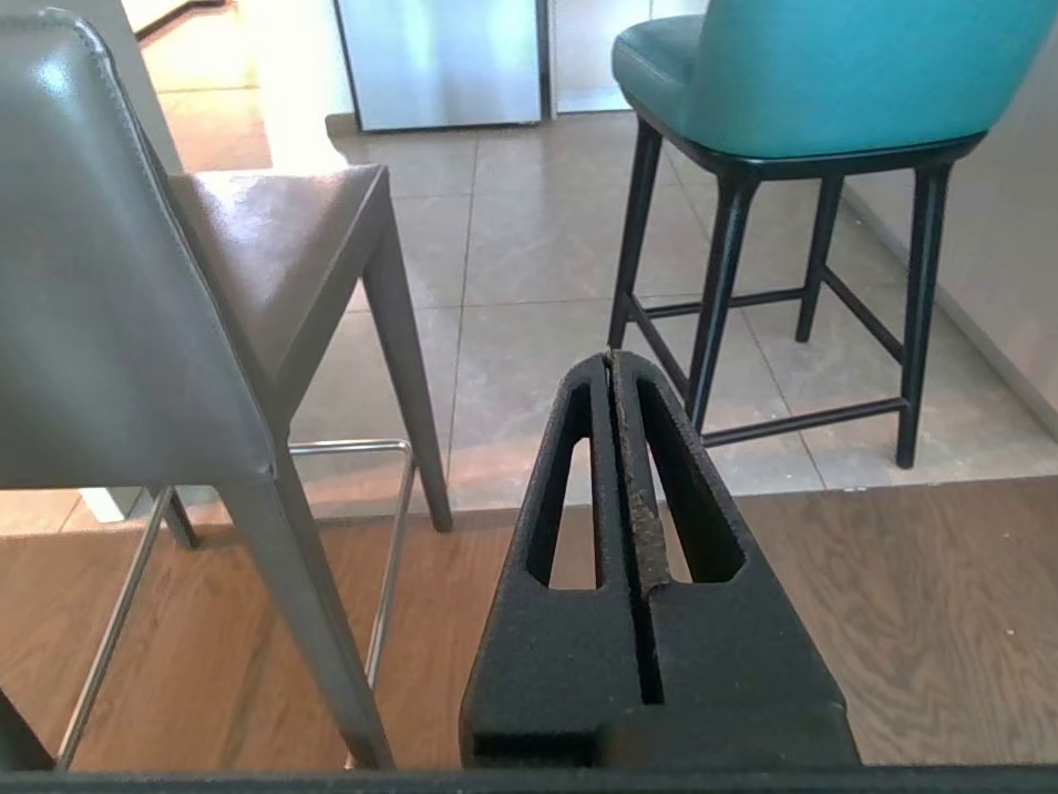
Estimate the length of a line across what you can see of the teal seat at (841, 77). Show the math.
True size: about 48.7 cm
Endpoints: (615, 77), (1023, 77)
Size in pixels = 1023 - 615 = 408 px
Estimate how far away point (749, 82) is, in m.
0.73
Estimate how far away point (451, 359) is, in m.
1.45
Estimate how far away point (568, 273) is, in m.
1.70
